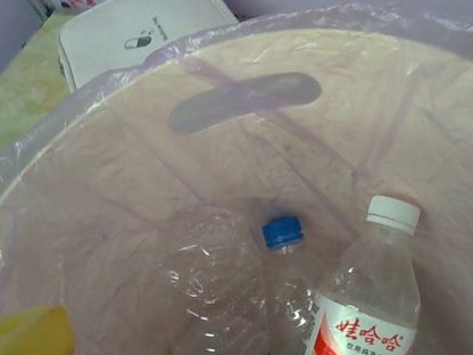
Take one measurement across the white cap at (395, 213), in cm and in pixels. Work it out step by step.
Actual size ≈ 3.2 cm
Endpoints: (370, 206), (418, 221)
Size in the image = √((418 - 370)² + (221 - 206)²) = 50 px
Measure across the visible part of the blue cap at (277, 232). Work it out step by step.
Actual size ≈ 3.0 cm
Endpoints: (263, 237), (301, 226)
Size in the image = √((301 - 263)² + (237 - 226)²) = 40 px
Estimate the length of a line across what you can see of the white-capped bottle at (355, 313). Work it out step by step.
Actual size ≈ 6.0 cm
Endpoints: (316, 302), (415, 332)
Size in the image = √((415 - 316)² + (332 - 302)²) = 103 px
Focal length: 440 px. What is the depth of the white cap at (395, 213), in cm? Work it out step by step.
Distance = focal length × actual size / size in the image = 440 × 3.2 / 50 = 28.2 cm
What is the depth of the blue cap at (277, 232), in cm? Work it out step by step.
Distance = focal length × actual size / size in the image = 440 × 3.0 / 40 = 33.0 cm
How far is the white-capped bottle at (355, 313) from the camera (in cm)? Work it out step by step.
Distance = focal length × actual size / size in the image = 440 × 6.0 / 103 = 25.6 cm
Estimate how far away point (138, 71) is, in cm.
22.6
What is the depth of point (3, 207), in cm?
20.0
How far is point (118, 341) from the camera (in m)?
0.284
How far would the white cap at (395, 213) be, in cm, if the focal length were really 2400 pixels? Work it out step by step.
Distance = focal length × actual size / size in the image = 2400 × 3.2 / 50 = 153.6 cm
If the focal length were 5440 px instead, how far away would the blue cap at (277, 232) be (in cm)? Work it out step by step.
Distance = focal length × actual size / size in the image = 5440 × 3.0 / 40 = 408.0 cm
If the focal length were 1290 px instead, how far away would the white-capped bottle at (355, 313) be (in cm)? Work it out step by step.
Distance = focal length × actual size / size in the image = 1290 × 6.0 / 103 = 75.1 cm
